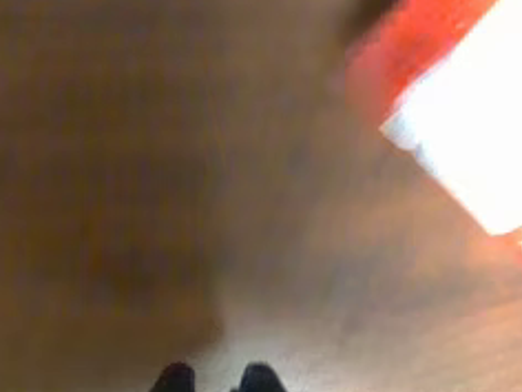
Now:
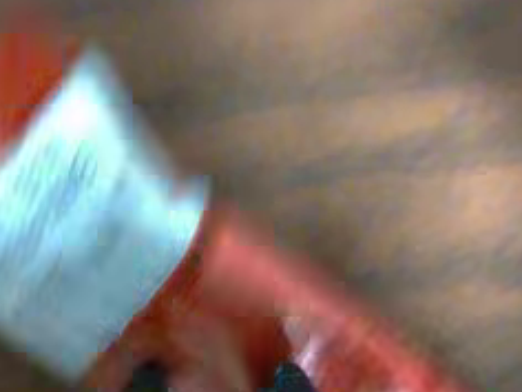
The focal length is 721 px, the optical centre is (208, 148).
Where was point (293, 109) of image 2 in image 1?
out of view
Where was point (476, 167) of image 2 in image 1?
out of view
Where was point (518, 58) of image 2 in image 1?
out of view
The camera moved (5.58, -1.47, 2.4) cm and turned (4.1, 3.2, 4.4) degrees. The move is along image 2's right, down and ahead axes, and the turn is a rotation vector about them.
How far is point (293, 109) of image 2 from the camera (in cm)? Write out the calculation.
Same point in image 1: out of view, so can't triangulate
Estimated depth ≈ 10.4 cm
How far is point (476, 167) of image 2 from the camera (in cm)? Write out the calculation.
Same point in image 1: out of view, so can't triangulate
Estimated depth ≈ 11.2 cm
